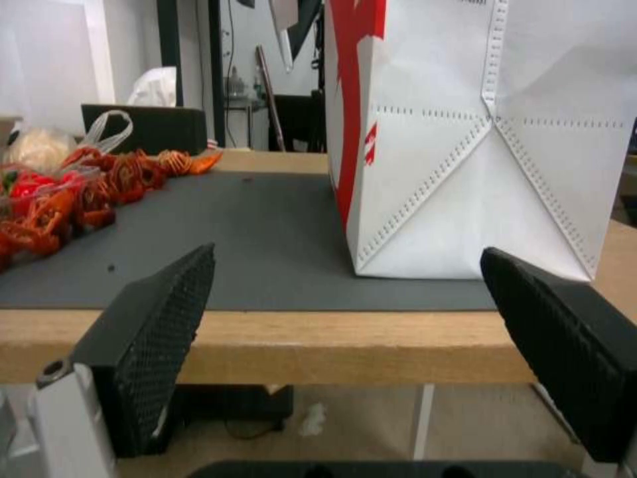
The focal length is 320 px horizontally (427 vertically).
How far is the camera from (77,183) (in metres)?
0.337

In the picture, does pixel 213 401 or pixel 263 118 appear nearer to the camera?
pixel 213 401

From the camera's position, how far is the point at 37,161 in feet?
1.510

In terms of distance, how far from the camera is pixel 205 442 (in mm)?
1093

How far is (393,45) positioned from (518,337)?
0.162 m

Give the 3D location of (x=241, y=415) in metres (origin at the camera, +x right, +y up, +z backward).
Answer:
(-0.283, -0.480, -1.175)

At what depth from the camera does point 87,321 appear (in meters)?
0.204

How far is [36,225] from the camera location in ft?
0.868

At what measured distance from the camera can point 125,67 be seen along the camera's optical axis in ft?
2.674

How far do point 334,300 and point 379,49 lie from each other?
12.9 centimetres

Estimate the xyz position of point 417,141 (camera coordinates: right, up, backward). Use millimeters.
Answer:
(69, 52, -227)

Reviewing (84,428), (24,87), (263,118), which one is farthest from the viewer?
(263,118)

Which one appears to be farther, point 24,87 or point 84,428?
point 24,87

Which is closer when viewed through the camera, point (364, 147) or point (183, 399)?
point (364, 147)

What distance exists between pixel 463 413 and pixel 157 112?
52.91 inches

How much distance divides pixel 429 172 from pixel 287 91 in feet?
9.140

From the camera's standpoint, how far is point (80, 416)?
63 mm

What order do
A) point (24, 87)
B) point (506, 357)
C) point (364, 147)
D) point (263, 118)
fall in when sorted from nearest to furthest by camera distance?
point (506, 357)
point (364, 147)
point (24, 87)
point (263, 118)

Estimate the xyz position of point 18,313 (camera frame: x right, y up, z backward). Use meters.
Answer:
(-0.198, -0.036, -0.210)

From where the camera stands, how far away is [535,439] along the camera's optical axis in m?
1.226

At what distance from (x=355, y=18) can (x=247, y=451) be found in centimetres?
109.8

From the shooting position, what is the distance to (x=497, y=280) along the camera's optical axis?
0.367 ft

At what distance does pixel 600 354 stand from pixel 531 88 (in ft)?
0.643
